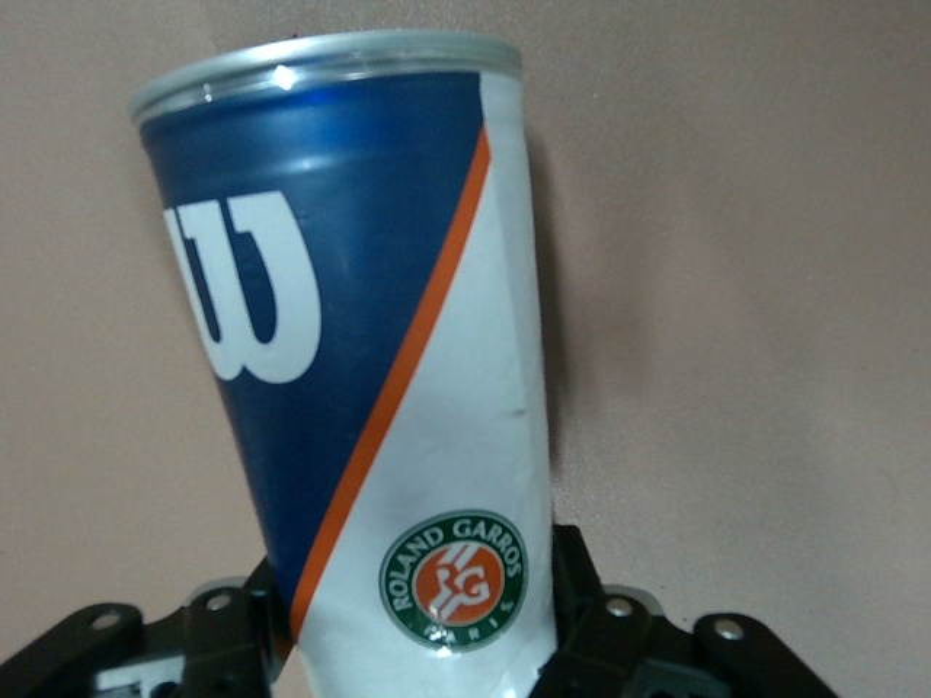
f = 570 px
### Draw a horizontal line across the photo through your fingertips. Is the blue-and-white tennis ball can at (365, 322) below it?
no

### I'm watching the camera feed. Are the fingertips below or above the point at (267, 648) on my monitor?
above

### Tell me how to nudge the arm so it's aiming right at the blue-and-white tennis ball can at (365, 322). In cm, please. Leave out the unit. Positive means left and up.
+0.6, +7.4

